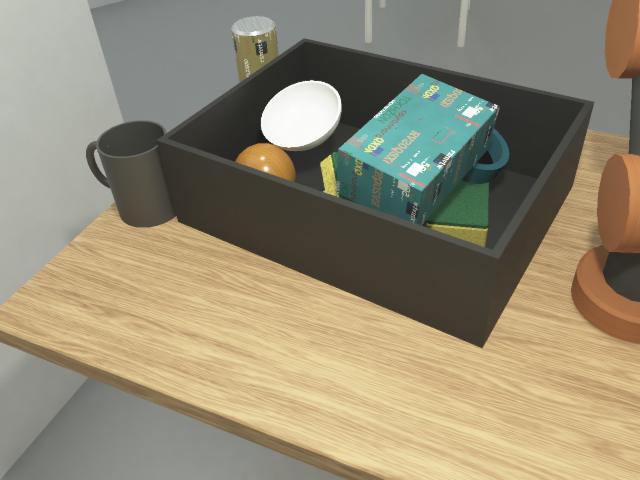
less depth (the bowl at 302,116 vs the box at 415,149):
the box
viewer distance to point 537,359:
60 cm
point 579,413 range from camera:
56 cm
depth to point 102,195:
131 cm
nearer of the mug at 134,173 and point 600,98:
the mug at 134,173
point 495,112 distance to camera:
67 cm
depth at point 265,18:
95 cm
